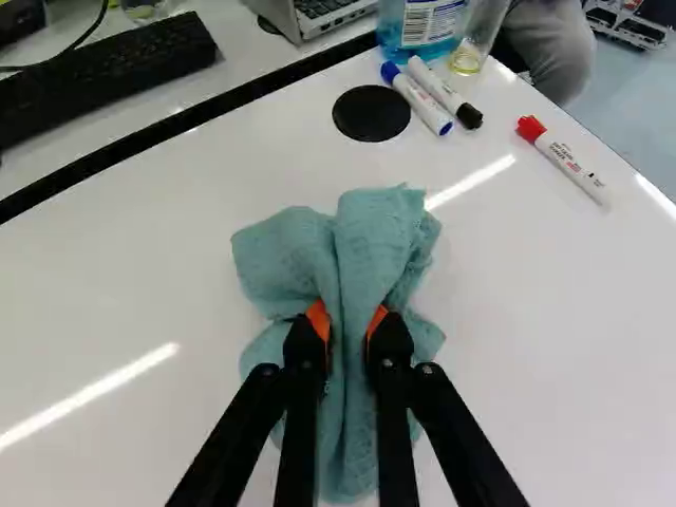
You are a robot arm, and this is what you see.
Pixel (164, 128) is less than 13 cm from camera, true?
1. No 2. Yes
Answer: 1
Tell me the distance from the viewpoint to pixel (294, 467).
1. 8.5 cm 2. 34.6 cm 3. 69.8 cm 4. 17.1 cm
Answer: 1
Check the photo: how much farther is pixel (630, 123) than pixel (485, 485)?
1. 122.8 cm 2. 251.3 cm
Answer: 1
